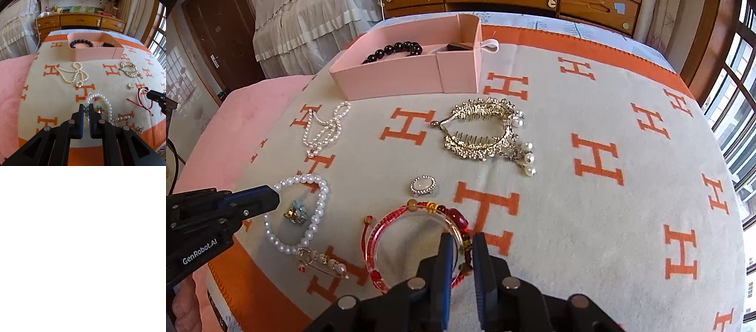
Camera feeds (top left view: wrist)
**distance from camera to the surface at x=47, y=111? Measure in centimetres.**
~14.6 cm

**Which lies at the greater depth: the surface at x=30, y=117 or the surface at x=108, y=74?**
The surface at x=108, y=74

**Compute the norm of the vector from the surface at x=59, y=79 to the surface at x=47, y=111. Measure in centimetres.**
~8.2 cm

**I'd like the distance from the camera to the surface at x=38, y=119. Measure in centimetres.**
~13.4 cm

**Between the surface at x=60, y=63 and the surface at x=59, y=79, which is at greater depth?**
The surface at x=60, y=63

